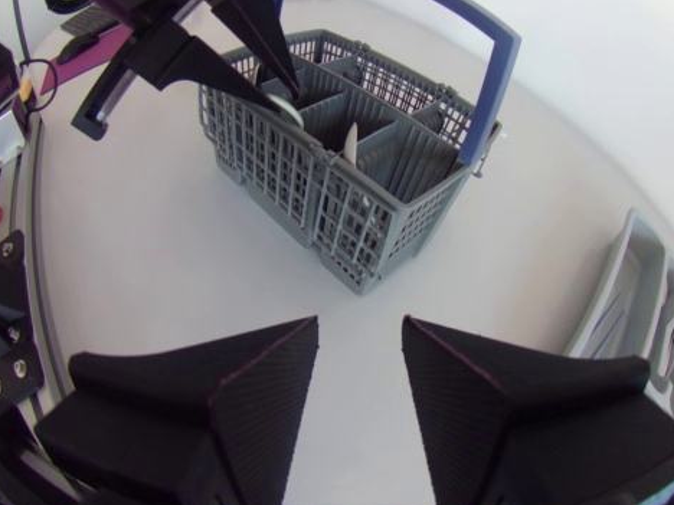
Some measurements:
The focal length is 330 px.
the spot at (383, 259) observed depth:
20.8 centimetres
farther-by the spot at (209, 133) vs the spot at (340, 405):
5.9 centimetres
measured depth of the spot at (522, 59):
55.3 centimetres
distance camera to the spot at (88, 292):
23.0 centimetres
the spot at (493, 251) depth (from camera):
31.0 centimetres
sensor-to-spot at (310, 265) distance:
27.7 centimetres
